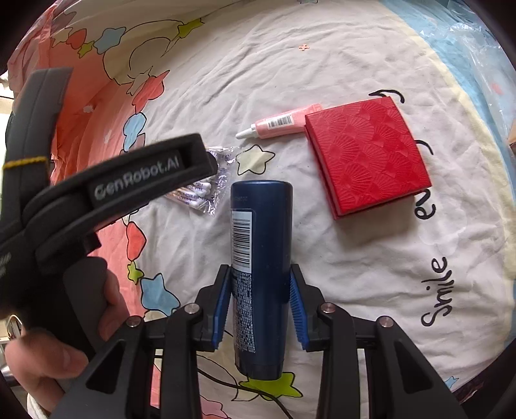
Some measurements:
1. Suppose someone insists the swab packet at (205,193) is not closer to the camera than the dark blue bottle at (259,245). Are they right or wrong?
right
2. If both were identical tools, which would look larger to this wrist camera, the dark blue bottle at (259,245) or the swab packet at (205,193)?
the dark blue bottle
